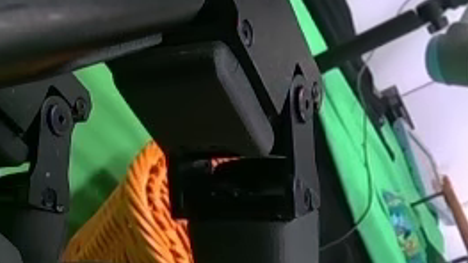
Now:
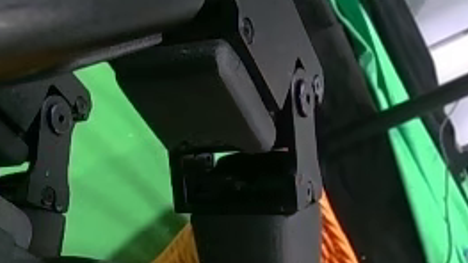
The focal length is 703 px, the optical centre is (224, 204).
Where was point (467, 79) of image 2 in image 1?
[382, 28]
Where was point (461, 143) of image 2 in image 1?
[379, 88]
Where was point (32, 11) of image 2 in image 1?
on the gripper
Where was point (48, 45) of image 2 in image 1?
on the gripper
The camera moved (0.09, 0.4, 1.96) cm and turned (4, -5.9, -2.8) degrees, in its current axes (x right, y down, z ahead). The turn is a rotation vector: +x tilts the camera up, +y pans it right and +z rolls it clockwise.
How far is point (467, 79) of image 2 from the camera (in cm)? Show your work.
In image 1: (382, 28)
Lens distortion: small
Without the rotation = (382, 28) rotated by (-4, 5.9, 2.8) degrees = (465, 85)
Disparity in y = 85 − 79 = 6 px, too small to triangulate
Depth ≈ 79.3 cm
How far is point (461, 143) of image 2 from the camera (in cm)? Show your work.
In image 1: (379, 88)
Lens distortion: small
Without the rotation = (379, 88) rotated by (-4, 5.9, 2.8) degrees = (460, 145)
Disparity in y = 145 − 143 = 2 px, too small to triangulate
Depth ≈ 199.0 cm
